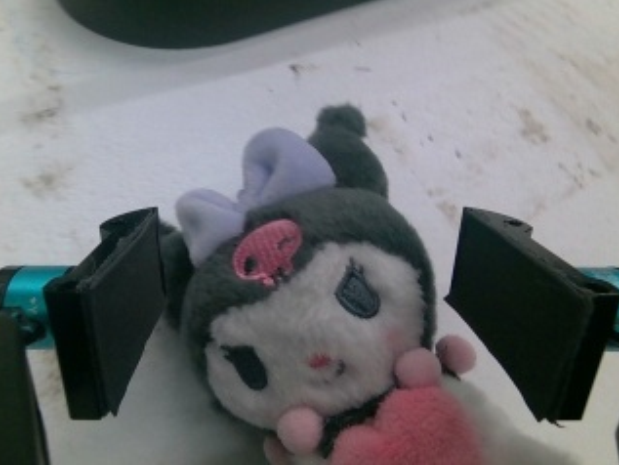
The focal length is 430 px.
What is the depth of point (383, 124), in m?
0.20
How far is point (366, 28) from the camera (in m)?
0.23
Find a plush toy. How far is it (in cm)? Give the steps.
Pixel: (297, 270)
Endpoints: (227, 409), (433, 286)
Span in the image = √((433 - 227)² + (409 - 286)²) = 240 px
Real span ≈ 5.2 cm
Depth = focal length · real span / span in the image = 430 · 5.2 / 240 = 9.3 cm
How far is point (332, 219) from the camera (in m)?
0.09
